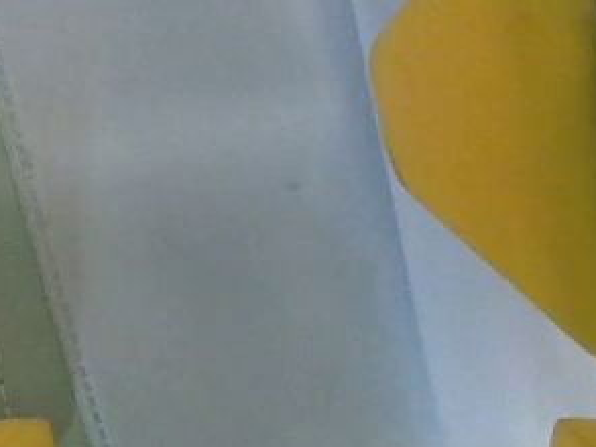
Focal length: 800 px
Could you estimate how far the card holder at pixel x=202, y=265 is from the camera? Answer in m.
0.115 meters
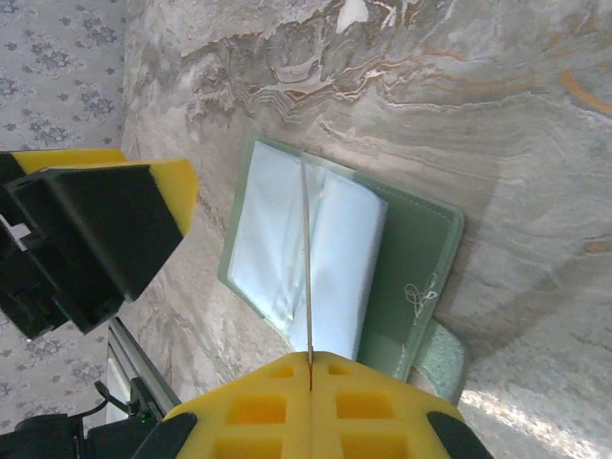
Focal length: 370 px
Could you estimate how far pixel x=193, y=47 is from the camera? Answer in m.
0.342 meters
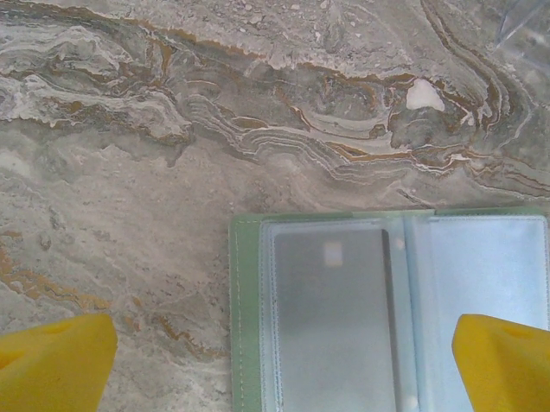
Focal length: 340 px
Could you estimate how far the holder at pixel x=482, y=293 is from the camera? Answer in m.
0.166 meters
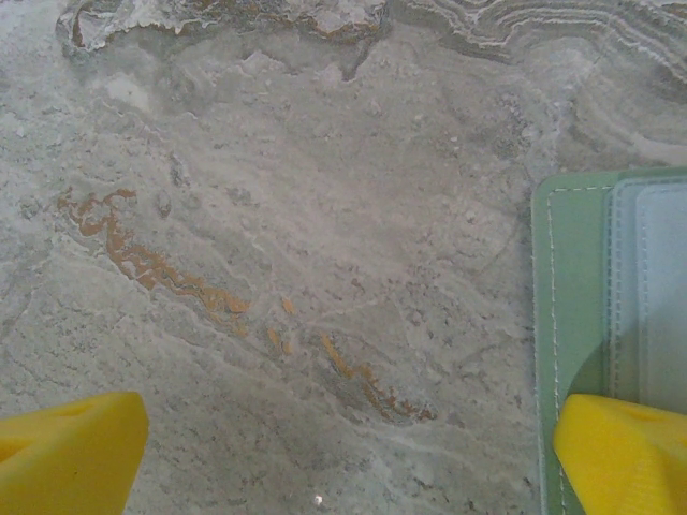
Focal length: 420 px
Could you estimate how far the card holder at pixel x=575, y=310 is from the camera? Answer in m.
0.095 meters
